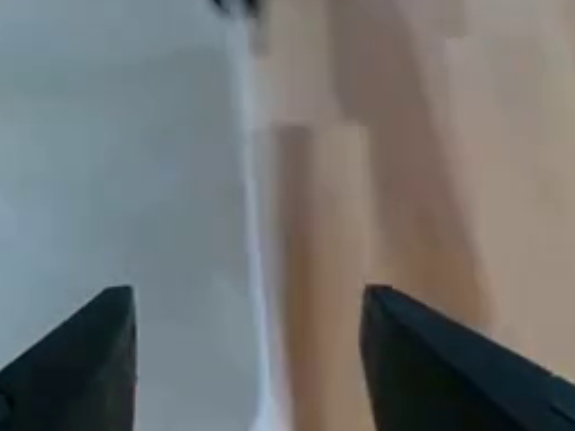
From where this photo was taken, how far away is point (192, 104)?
35.7 cm
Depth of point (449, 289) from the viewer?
33.0 cm
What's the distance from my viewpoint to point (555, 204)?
35.0 cm
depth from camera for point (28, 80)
35.6 cm
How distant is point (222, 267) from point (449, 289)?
9.9 cm
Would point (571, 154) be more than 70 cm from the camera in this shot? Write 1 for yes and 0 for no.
0
